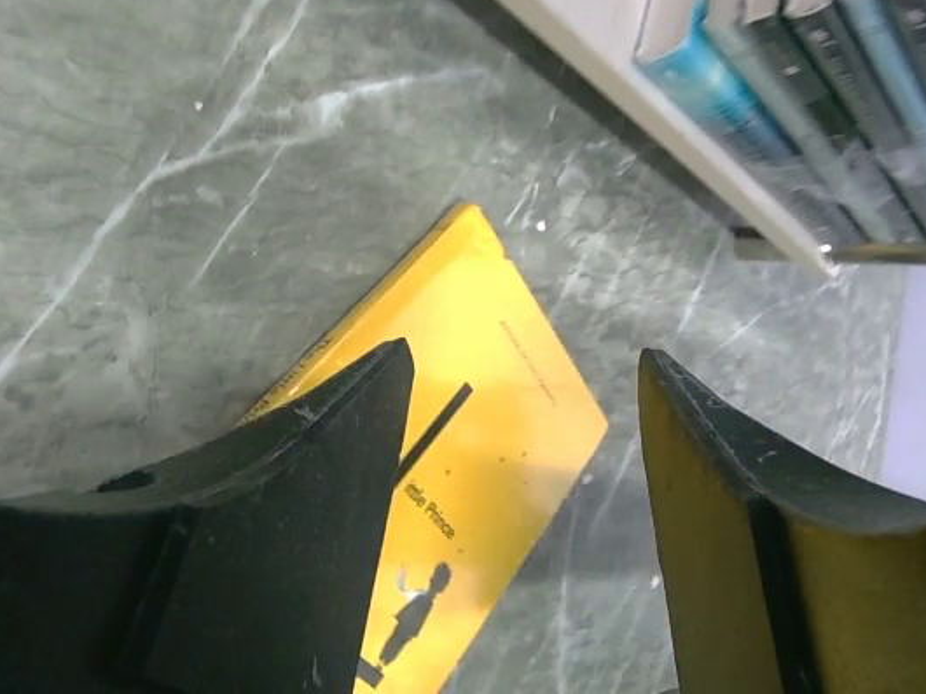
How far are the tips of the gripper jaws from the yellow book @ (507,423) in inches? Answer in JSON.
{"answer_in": 6.7}
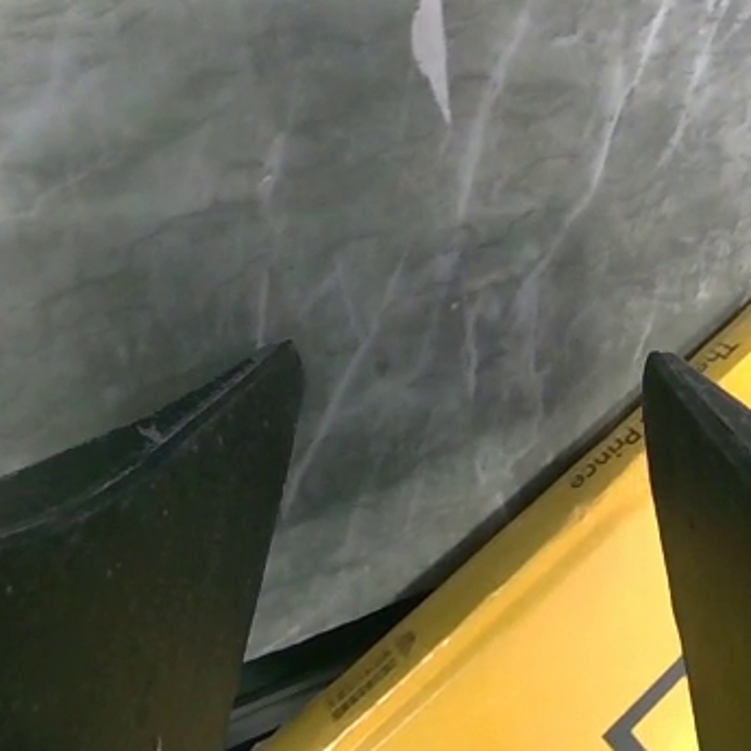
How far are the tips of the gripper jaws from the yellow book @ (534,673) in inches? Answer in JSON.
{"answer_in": 3.1}
